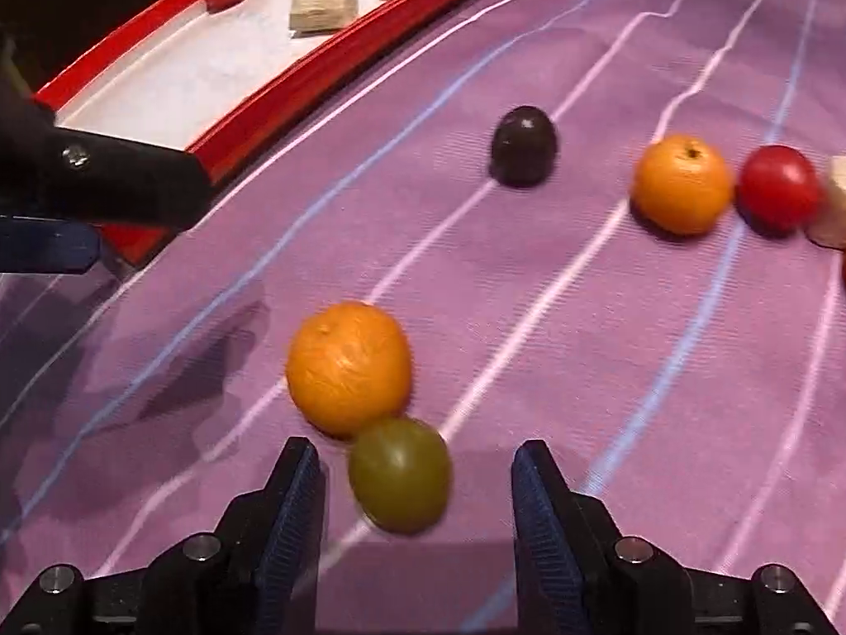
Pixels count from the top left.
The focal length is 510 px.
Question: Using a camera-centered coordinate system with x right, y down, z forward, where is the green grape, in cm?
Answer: [-0.3, 3.5, 11.1]

